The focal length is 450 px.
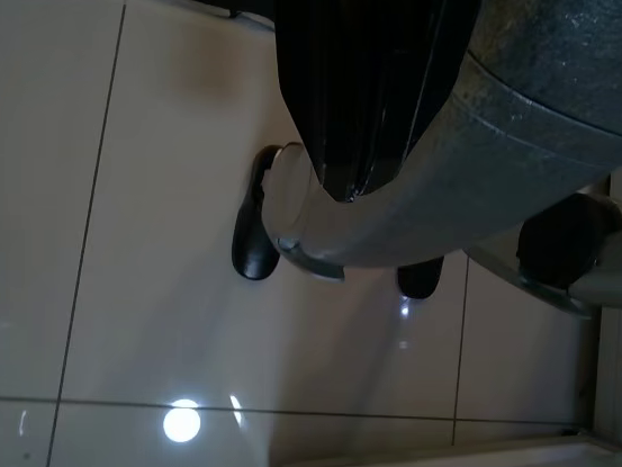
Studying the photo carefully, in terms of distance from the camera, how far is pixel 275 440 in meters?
0.59

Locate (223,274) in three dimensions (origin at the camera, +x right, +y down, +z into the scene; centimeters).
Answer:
(-11.6, 5.4, 59.0)

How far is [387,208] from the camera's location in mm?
164

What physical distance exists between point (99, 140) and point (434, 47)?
56.5 cm

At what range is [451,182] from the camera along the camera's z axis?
0.460 ft

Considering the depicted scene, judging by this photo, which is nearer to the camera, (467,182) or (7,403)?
(467,182)

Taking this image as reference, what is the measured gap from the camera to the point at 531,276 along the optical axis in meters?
0.38

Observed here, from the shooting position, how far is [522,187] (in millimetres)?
140

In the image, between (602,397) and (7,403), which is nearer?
(7,403)

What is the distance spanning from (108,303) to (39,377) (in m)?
0.12

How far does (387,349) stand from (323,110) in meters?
0.62

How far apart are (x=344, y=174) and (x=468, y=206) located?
0.253 feet

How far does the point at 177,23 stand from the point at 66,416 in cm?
50.9

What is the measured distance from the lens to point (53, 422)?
0.52 meters

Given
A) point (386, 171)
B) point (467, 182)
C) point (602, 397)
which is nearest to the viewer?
point (386, 171)

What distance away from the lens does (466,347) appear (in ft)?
2.26

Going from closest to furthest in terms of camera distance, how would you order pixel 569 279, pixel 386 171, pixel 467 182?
1. pixel 386 171
2. pixel 467 182
3. pixel 569 279

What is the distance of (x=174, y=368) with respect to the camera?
1.853 ft

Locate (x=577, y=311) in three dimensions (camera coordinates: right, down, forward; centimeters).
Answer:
(22.2, 6.5, 36.6)

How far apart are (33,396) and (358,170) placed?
1.920 feet

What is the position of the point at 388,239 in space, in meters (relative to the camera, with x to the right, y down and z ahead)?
(0.032, 0.002, 0.185)

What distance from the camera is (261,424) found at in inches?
23.15
